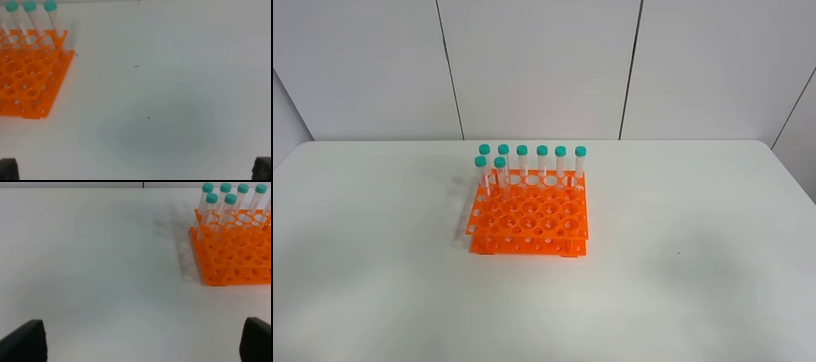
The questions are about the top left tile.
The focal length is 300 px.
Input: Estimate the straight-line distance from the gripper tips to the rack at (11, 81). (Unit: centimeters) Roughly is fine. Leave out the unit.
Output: 41
